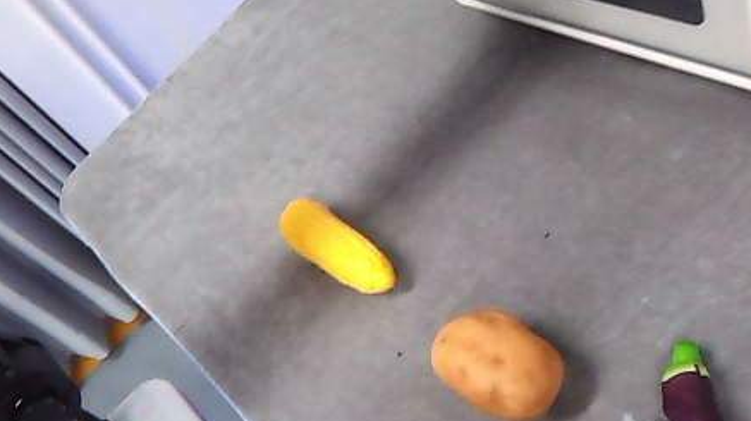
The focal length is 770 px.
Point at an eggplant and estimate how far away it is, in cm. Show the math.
Position in the image: (695, 408)
Edge pixels: (670, 419), (717, 403)
Apparent span = sqrt((717 - 670)^2 + (419 - 403)^2) = 50 px
True span ≈ 2.8 cm
Depth = focal length * true span / apparent span = 770 * 2.8 / 50 = 43.1 cm
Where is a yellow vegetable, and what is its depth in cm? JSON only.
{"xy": [337, 244], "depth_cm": 61.1}
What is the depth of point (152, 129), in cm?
87.6
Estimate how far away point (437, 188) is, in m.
0.64
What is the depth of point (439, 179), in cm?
64.6
